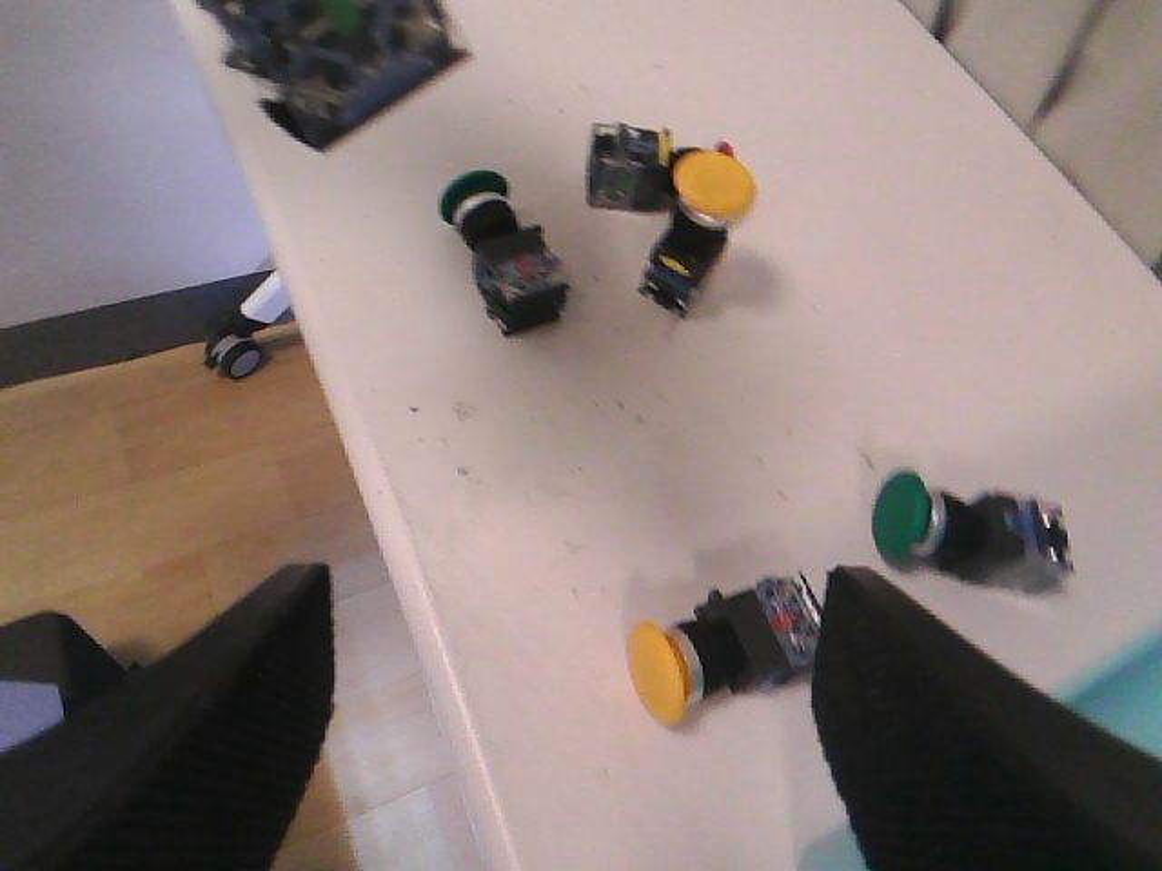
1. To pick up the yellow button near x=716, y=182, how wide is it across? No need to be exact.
Approx. 4 centimetres
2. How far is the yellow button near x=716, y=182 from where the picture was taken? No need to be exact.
Approx. 43 centimetres
